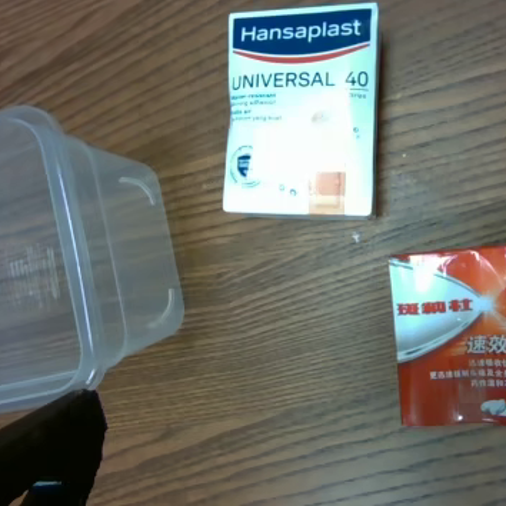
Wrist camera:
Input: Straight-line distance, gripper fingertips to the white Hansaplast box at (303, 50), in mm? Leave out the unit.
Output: 194
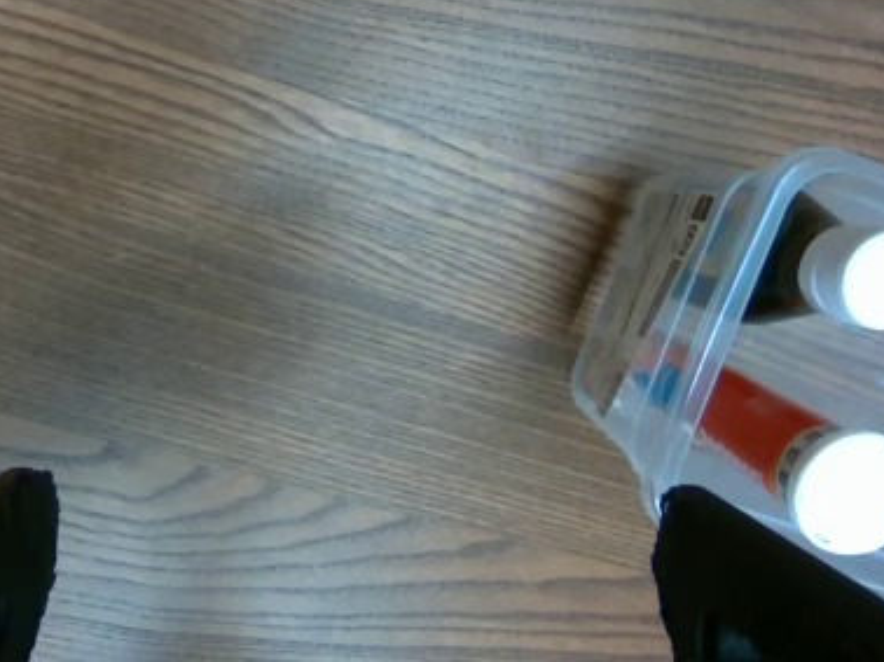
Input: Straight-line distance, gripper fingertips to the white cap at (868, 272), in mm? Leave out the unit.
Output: 193
